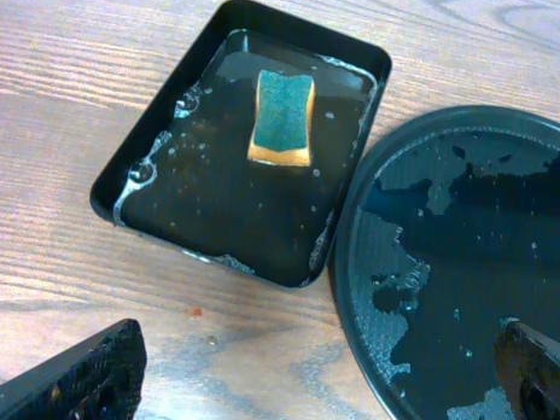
how much do we shift the wrist sideways to center the fingers on the sponge
Use a full sentence. The lateral offset of the sponge from the gripper fingertips is 3.8 cm to the left.
How far are the gripper fingertips from the round tray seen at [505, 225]? Use a full sentence. The round tray is located 33.5 cm from the end effector's fingertips.
